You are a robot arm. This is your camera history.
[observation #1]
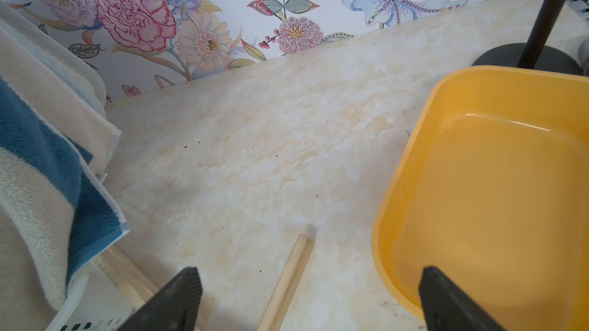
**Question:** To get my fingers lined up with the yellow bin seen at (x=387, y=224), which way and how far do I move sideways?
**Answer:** 72 millimeters right.

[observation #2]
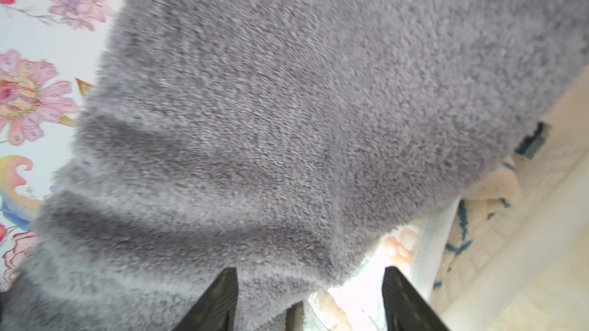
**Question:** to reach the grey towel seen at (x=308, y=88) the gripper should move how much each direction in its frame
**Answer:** 1 millimeter left; 55 millimeters up; 68 millimeters forward.

